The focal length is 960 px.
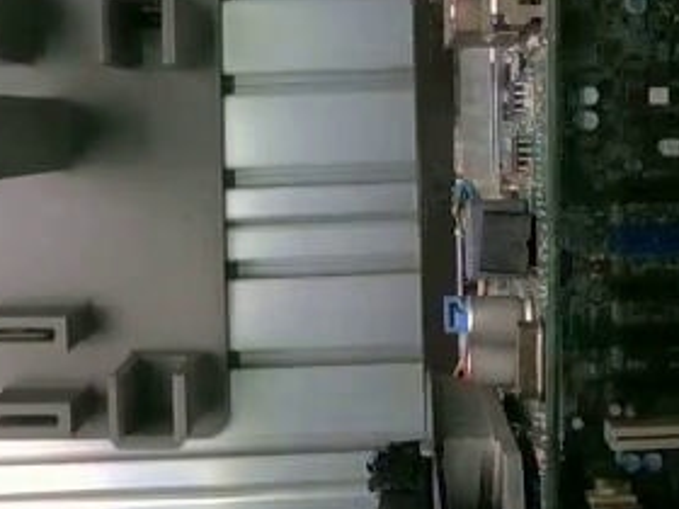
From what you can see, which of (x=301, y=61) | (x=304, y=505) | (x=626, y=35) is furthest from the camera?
(x=304, y=505)

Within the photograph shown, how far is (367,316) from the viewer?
419mm

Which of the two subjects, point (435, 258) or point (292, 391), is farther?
point (292, 391)

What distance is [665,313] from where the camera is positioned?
0.392 meters

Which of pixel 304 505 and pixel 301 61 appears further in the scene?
pixel 304 505

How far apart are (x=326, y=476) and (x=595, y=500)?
0.119 meters

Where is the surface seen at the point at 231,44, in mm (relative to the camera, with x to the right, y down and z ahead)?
(-45, -89, 406)

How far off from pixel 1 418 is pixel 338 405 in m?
0.141

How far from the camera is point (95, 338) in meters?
0.424

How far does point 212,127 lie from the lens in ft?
1.335

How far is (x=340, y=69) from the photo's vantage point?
15.88 inches

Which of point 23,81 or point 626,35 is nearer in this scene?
point 626,35

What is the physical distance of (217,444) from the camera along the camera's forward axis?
0.433 metres

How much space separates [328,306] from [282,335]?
0.024 meters

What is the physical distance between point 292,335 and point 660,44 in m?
0.199

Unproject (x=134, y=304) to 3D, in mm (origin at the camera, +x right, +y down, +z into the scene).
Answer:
(-87, 21, 421)

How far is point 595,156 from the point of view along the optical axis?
384 millimetres

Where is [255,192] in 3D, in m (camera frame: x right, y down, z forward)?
(-0.035, -0.027, 0.415)

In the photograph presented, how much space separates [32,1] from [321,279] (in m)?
0.167

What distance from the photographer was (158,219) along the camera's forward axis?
1.361 ft

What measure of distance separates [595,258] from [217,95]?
0.565ft

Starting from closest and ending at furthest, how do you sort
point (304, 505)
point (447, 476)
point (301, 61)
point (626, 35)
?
point (447, 476) < point (626, 35) < point (301, 61) < point (304, 505)

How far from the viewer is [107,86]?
40.8 cm
